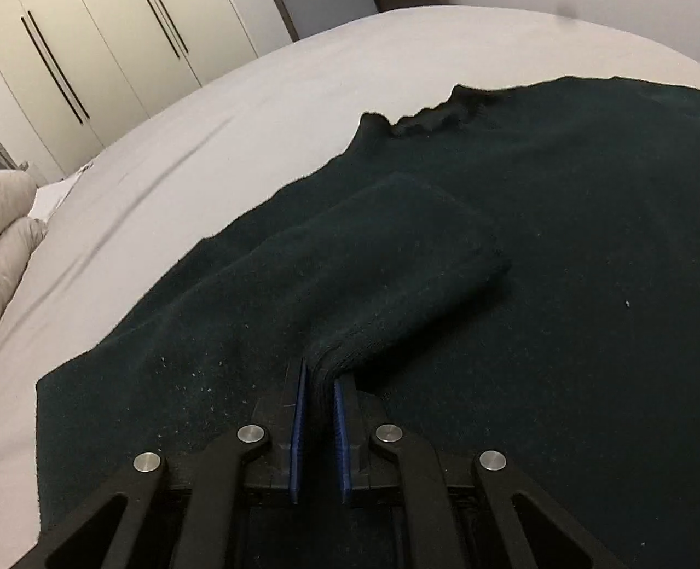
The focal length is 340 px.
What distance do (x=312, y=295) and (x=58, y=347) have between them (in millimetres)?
218

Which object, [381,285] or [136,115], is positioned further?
[136,115]

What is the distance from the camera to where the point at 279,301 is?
150 mm

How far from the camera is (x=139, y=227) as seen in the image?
0.269 metres

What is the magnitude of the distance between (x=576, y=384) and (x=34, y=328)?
422 millimetres

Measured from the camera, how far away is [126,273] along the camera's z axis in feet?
0.714

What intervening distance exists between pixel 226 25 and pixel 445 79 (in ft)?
7.299

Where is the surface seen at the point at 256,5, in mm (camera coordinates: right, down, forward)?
(-605, -1996, 1712)

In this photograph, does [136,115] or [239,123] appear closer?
[239,123]

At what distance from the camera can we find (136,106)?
1.729 meters

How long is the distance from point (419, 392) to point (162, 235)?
22.5 centimetres

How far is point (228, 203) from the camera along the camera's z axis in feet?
0.768

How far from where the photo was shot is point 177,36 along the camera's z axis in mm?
1542

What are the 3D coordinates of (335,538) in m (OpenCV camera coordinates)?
(-0.003, 0.084, 0.088)

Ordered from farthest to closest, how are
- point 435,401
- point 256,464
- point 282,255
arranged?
1. point 282,255
2. point 435,401
3. point 256,464

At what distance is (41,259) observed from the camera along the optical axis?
369mm

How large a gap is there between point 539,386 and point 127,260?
28.8 cm

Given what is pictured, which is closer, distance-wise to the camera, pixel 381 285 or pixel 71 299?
pixel 381 285

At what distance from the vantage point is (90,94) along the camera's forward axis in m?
1.496

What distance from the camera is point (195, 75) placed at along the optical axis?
70.44 inches

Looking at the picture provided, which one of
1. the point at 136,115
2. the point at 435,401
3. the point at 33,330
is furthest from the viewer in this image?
the point at 136,115

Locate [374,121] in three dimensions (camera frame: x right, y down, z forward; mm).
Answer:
(20, -122, 233)

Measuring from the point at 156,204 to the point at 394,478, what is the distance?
32.4 centimetres
